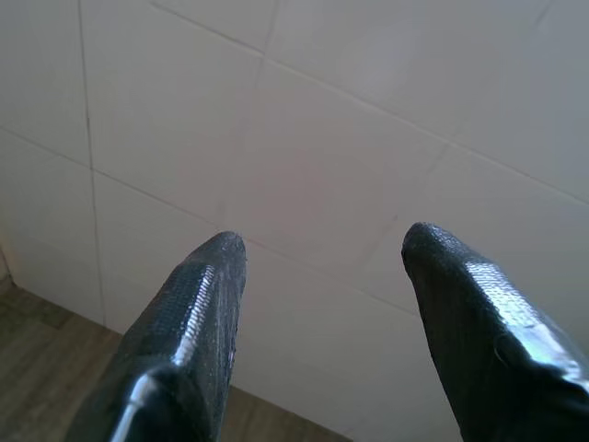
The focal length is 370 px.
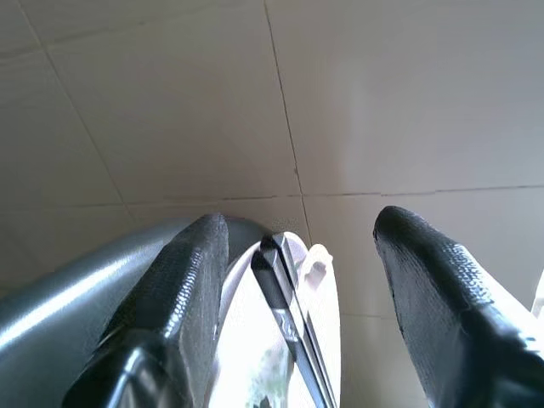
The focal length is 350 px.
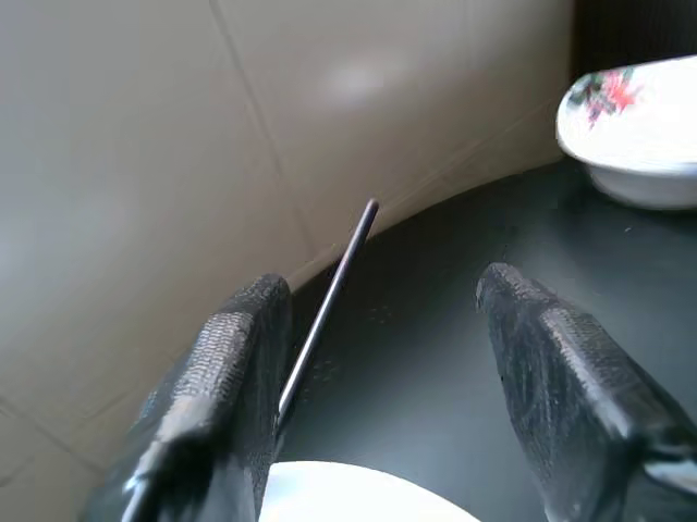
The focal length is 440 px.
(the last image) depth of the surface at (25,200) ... 20.9 cm
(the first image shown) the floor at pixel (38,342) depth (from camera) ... 82.2 cm
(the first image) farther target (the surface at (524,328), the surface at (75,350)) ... the surface at (75,350)
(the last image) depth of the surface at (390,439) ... 20.5 cm
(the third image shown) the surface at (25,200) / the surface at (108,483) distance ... 20.6 cm
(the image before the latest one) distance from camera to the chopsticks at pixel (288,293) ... 12.4 cm
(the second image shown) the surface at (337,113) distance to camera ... 31.3 cm
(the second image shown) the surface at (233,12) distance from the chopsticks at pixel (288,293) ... 24.9 cm
